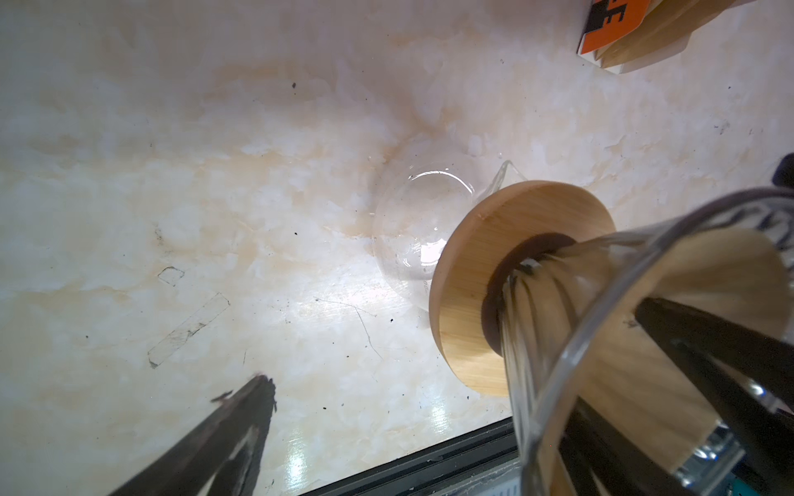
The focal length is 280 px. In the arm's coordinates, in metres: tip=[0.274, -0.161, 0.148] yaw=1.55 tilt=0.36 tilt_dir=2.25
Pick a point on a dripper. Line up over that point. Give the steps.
Dripper: at (515, 240)
Where the gripper would land: (350, 262)
Offset right in the image ≈ 0.056 m
Offset up in the image ≈ 0.043 m
Image right, in the arm's axes = (cos(yaw), sin(yaw)) = (cos(1.55), sin(1.55)) = (0.021, 1.000)
Image up, in the arm's axes = (-sin(yaw), cos(yaw)) = (-1.000, 0.021)
Move = offset right × image right + offset up × image up = 0.056 × (0.021, 1.000) + 0.043 × (-1.000, 0.021) = (-0.042, 0.057) m
Target = tip + move = (0.274, -0.161) + (-0.042, 0.057) = (0.232, -0.104) m
Distance to move = √((-0.042)² + 0.057²) = 0.071 m
Lined up to begin with (within 0.02 m)? 0.071 ≥ 0.02, so no
